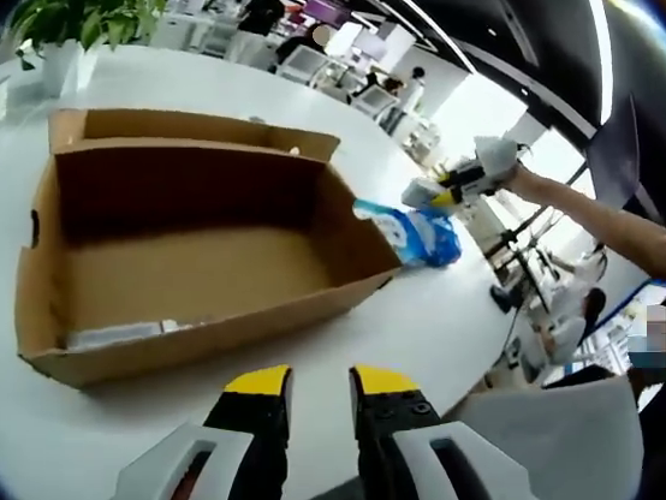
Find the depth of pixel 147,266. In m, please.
approx. 0.180 m

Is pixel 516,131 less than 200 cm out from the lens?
no

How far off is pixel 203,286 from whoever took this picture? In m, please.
approx. 0.203 m

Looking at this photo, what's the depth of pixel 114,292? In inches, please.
approx. 5.8 in

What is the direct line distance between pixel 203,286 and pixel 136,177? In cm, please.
approx. 11.4 cm

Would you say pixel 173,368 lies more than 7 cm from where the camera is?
yes

